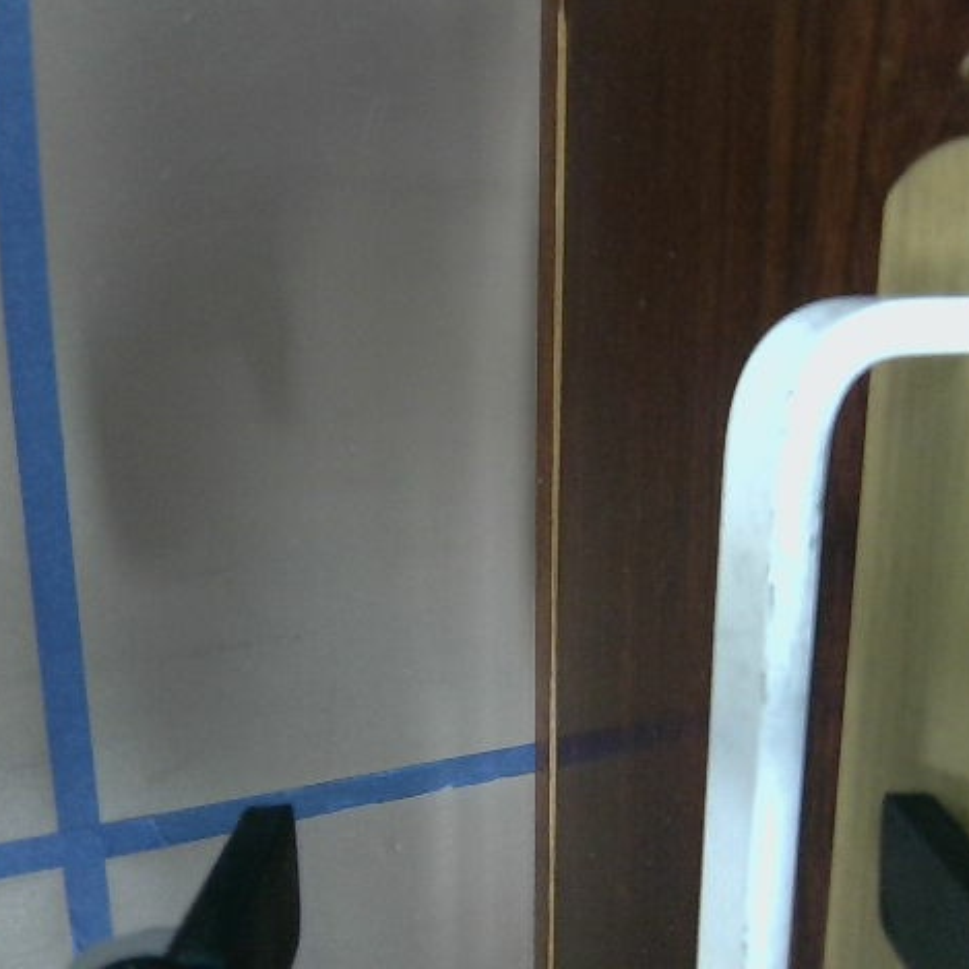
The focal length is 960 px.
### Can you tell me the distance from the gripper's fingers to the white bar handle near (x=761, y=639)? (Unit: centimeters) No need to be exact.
5 cm.

